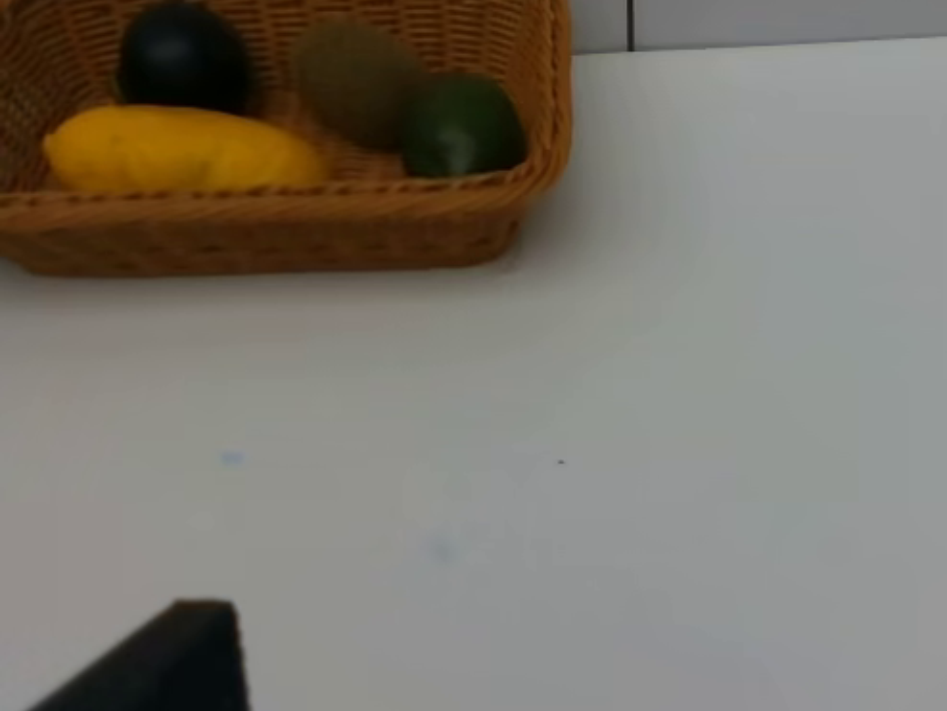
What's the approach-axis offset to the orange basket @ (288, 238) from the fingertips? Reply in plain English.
To be level with the orange basket @ (288, 238), the gripper must still advance 36.9 cm.
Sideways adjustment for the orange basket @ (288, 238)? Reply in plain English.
The sideways correction needed to align the end effector with the orange basket @ (288, 238) is 13.9 cm to the left.
